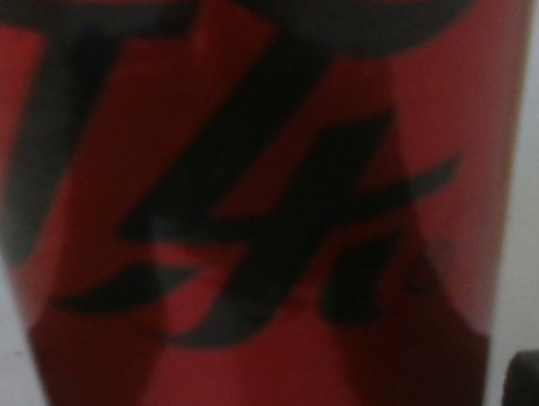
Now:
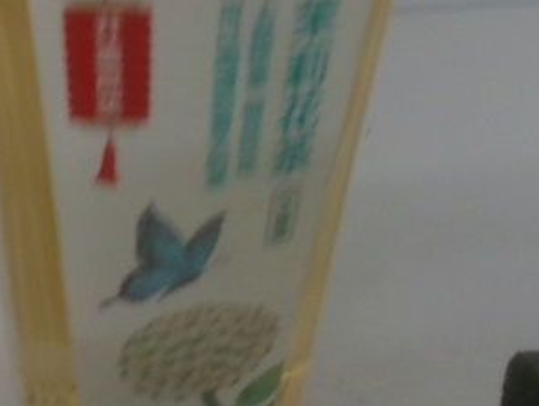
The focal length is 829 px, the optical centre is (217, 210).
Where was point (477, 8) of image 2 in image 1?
out of view
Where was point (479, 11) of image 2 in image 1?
out of view
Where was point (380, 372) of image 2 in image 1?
out of view
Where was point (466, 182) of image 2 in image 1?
out of view
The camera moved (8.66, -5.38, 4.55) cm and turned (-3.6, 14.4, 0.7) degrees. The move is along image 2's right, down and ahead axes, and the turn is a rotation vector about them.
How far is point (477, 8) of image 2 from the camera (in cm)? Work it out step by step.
Match in image 1: out of view, so can't triangulate
Estimated depth ≈ 36.4 cm
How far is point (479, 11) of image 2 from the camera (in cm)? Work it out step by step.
Match in image 1: out of view, so can't triangulate
Estimated depth ≈ 36.7 cm
